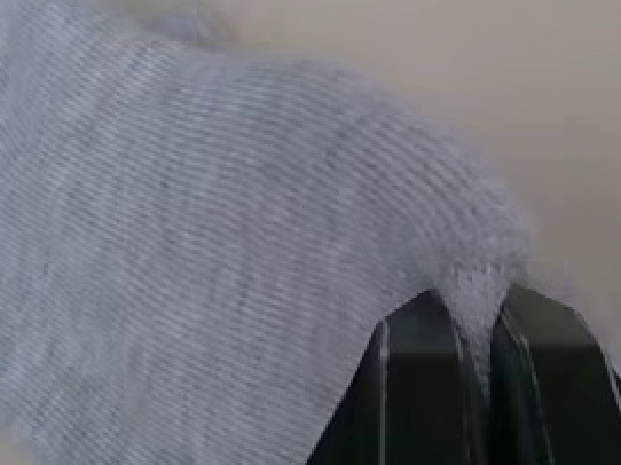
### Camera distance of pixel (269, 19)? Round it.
around 20 cm

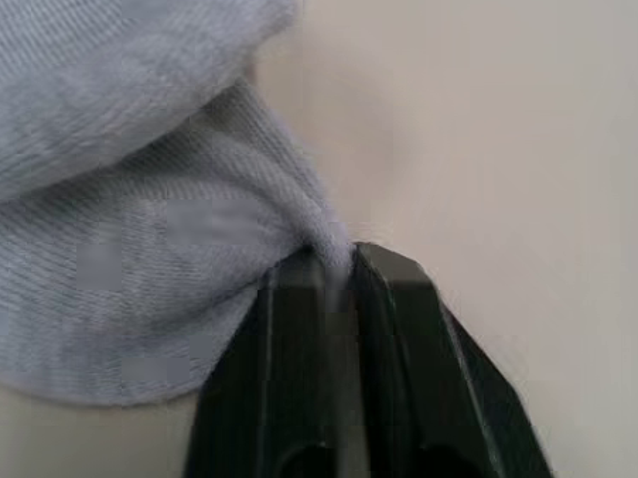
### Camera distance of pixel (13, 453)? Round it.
around 8 cm

